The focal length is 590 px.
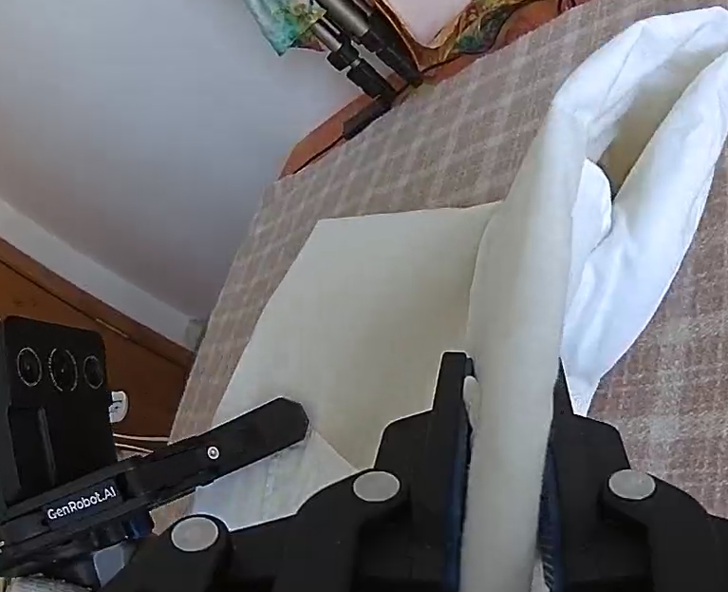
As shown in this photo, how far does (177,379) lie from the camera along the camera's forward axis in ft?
5.816

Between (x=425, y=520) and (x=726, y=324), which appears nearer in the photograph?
(x=425, y=520)

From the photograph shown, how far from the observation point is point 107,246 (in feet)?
4.909

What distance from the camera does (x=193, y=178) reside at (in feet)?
3.205

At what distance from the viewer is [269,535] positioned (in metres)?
0.079

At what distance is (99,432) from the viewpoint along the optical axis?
0.268 m

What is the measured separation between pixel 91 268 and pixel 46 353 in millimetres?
1578

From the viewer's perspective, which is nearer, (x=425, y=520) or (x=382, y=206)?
(x=425, y=520)

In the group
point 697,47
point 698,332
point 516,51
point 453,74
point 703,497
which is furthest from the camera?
point 453,74

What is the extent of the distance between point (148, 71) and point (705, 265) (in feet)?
2.495

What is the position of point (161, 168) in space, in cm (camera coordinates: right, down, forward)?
(-36.6, -21.2, 98.3)

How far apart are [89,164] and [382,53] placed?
2.710ft

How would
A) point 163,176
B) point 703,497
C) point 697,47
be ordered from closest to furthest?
1. point 697,47
2. point 703,497
3. point 163,176

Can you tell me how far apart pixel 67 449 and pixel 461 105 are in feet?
1.135

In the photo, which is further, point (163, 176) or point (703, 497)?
point (163, 176)

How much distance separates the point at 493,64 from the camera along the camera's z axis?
1.342 feet

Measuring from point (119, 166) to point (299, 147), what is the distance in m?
0.496

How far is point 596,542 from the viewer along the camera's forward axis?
0.070 m

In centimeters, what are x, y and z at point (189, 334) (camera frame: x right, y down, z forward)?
(-57.1, 13.4, 184.8)

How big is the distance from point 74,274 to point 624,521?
5.992ft

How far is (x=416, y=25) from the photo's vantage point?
1.684 ft

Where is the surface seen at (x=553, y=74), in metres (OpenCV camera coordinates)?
(0.117, -0.139, 0.335)

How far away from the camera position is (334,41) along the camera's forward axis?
1.675ft
